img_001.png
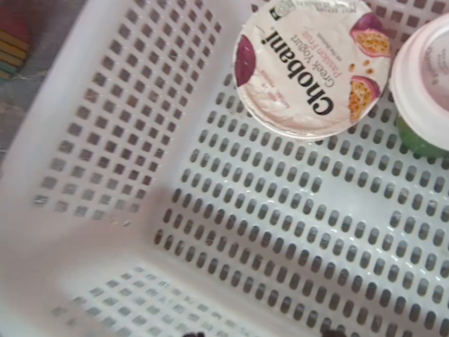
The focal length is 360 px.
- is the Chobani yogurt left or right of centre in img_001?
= right
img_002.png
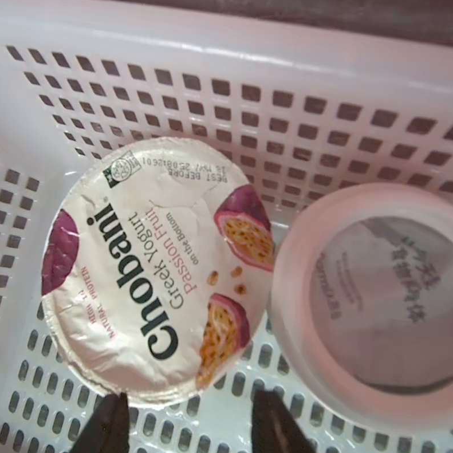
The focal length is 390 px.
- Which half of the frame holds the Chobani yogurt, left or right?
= left
